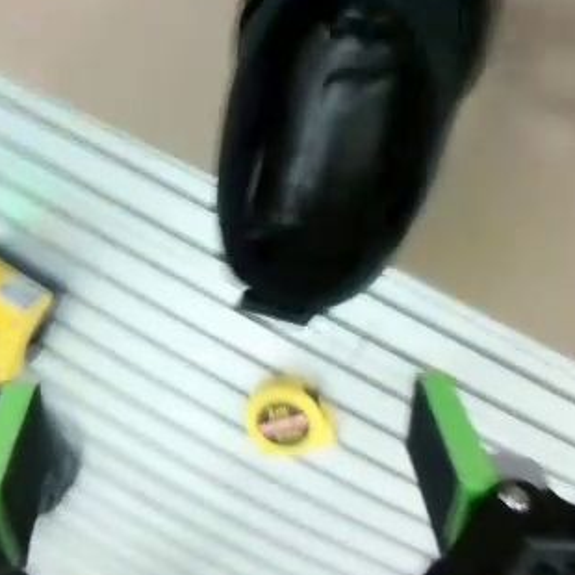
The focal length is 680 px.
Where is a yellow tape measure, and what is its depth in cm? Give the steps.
Pixel: (290, 423)
Opposite edges: (247, 415), (332, 415)
Apparent span = 332 - 247 = 85 px
Real span ≈ 6.2 cm
Distance = focal length · real span / apparent span = 680 · 6.2 / 85 = 49.6 cm
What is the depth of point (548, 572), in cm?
8.4
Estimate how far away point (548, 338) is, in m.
0.28
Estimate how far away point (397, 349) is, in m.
0.45
